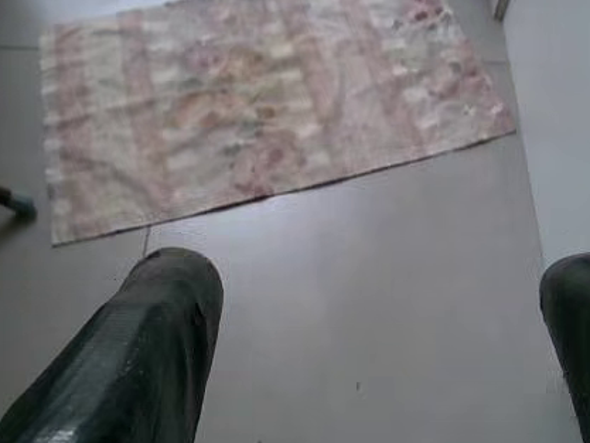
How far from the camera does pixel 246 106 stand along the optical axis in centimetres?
85.8

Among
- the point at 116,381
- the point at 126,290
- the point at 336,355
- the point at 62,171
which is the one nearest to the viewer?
the point at 116,381

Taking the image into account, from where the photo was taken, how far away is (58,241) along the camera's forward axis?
768 millimetres

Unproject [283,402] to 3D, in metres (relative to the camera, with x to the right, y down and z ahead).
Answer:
(-0.012, 0.202, 0.634)

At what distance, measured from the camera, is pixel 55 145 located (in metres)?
0.84

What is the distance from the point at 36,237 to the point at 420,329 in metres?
0.50

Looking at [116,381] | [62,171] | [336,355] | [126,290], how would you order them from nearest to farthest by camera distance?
[116,381]
[126,290]
[336,355]
[62,171]

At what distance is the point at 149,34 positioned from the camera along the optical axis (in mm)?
933

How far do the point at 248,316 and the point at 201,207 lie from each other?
0.555ft

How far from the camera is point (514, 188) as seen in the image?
767mm

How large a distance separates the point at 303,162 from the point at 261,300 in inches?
8.34

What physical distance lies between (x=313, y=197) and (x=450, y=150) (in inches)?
8.14

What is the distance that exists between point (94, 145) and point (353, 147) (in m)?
0.36

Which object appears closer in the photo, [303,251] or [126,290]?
[126,290]

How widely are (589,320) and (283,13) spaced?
93.4 cm

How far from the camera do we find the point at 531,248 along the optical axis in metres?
0.72

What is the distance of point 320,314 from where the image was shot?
690 mm

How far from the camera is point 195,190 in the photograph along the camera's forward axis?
79.2 cm

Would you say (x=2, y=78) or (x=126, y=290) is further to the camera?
(x=2, y=78)

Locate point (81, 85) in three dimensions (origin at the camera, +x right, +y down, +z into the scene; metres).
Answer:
(-0.310, -0.197, 0.887)

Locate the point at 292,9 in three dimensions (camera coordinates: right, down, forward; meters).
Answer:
(-0.003, -0.339, 0.951)

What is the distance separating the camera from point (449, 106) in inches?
33.07
